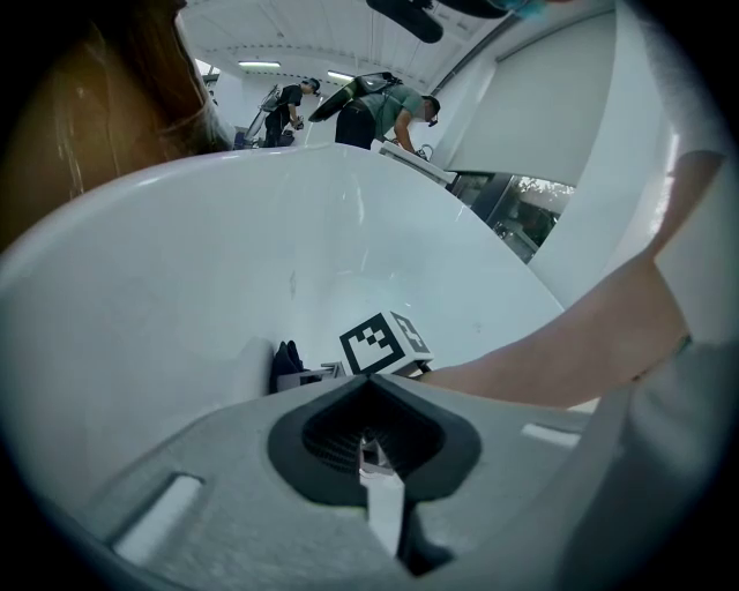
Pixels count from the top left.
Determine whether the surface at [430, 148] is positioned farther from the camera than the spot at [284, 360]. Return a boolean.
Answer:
True
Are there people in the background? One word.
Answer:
Yes
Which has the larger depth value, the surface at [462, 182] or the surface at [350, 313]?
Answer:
surface at [462, 182]
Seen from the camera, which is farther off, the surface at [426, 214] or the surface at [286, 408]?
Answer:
surface at [426, 214]
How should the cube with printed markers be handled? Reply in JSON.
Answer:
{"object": "cube with printed markers", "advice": "Grip it gently by opposite sides and avoid scratching or covering the markers."}
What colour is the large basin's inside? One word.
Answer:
White
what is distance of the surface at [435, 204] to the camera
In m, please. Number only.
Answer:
0.752
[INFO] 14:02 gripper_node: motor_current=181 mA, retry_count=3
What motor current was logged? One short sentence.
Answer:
The logged motor current was 181 mA.
